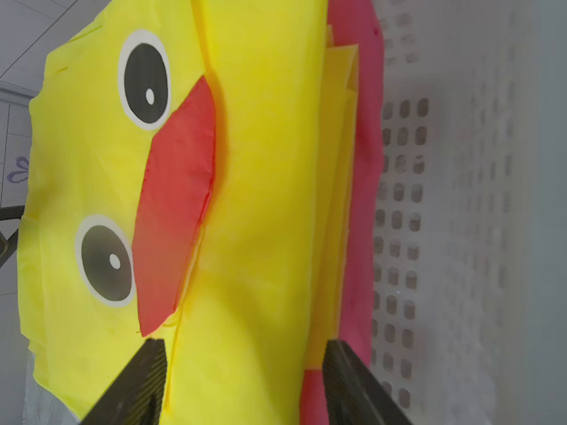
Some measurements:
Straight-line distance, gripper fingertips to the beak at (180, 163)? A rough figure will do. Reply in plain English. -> It measures 69 mm.
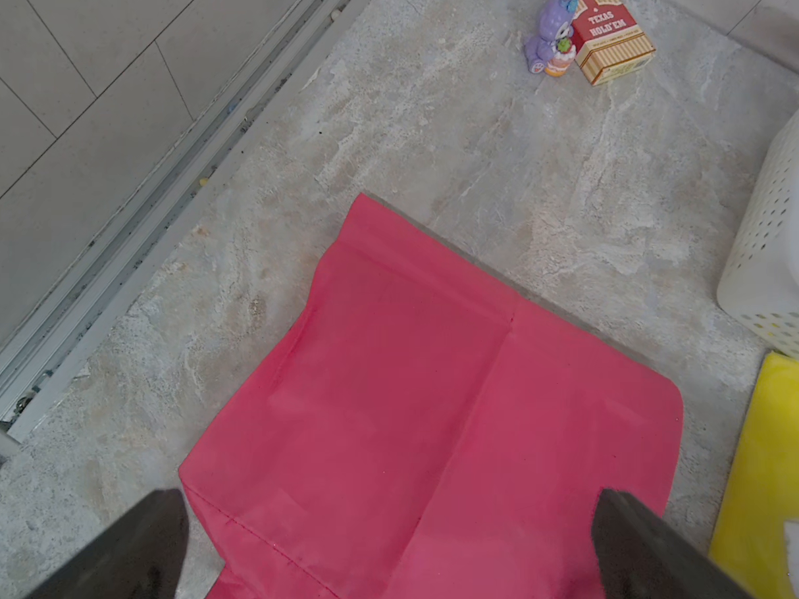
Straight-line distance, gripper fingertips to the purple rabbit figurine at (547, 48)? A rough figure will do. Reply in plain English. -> It measures 397 mm.
